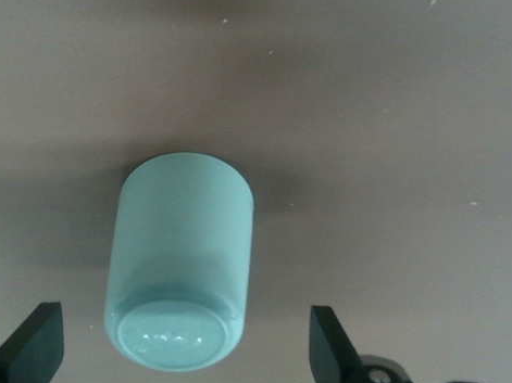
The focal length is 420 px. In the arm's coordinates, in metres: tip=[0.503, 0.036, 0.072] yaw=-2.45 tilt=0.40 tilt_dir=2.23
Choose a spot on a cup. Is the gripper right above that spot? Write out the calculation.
Cup: pixel (184, 247)
Going straight down, the gripper lands at: (190, 315)
Gap right in the picture ≈ -0.002 m
Gap up in the picture ≈ 0.018 m
Picture right, in the arm's axes = (cos(yaw), sin(yaw)) = (cos(-2.45), sin(-2.45)) = (-0.770, -0.638)
Picture up, in the arm's axes = (-sin(yaw), cos(yaw)) = (0.638, -0.770)
Move = gap right × picture right + gap up × picture up = -0.002 × (-0.770, -0.638) + 0.018 × (0.638, -0.770) = (0.013, -0.013) m
Target = tip + move = (0.503, 0.036) + (0.013, -0.013) = (0.516, 0.023) m
Distance to move = √(0.013² + (-0.013)²) = 0.018 m
Lined up (within 0.02 m)? 0.018 < 0.02, so yes
